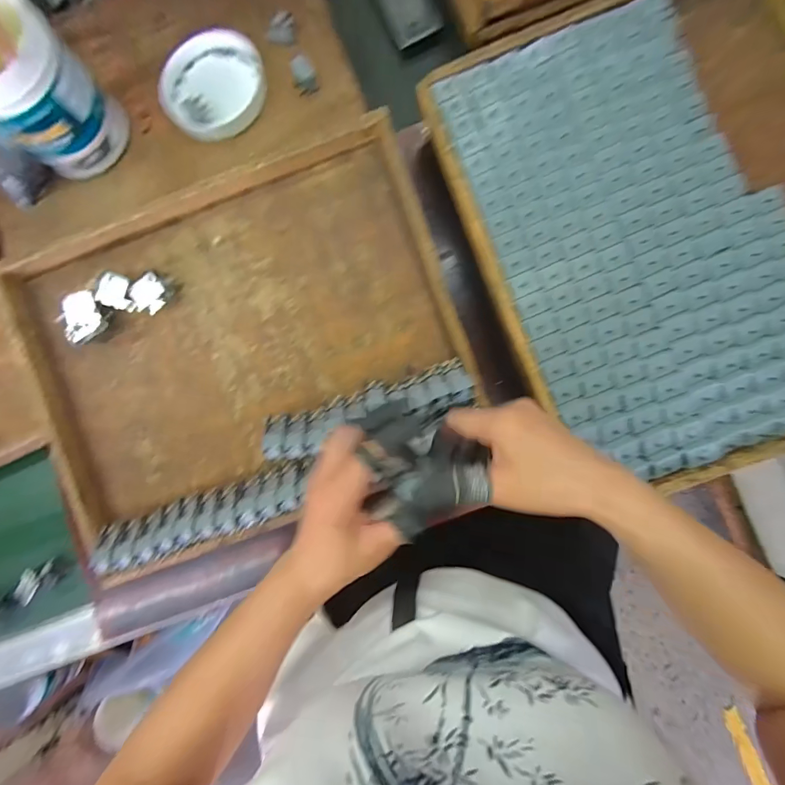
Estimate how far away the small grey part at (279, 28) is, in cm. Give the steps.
Edges: (281, 10), (281, 45)
Physical size ~ 4.3 cm
Size in the image = 45 - 10 = 35 px
Focal length ~ 390 px
Distance from the camera = focal length * physical size / size in the image = 390 * 4.3 / 35 = 47.9 cm
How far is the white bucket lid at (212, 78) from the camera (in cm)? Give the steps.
Edges: (214, 28), (213, 142)
Physical size ~ 13.9 cm
Size in the image = sqrt((214 - 213)**2 + (142 - 28)**2) = 114 px
Distance from the camera = focal length * physical size / size in the image = 390 * 13.9 / 114 = 47.6 cm
